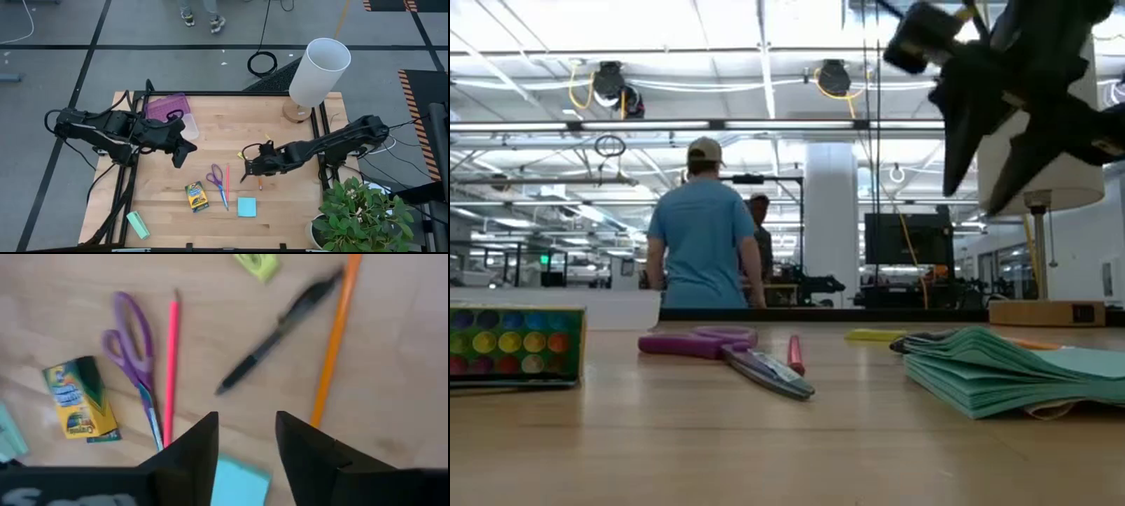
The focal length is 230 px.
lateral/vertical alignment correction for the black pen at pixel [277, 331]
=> right: 3.2 centimetres; up: 2.9 centimetres
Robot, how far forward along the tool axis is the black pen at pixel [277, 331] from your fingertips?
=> 9.3 centimetres
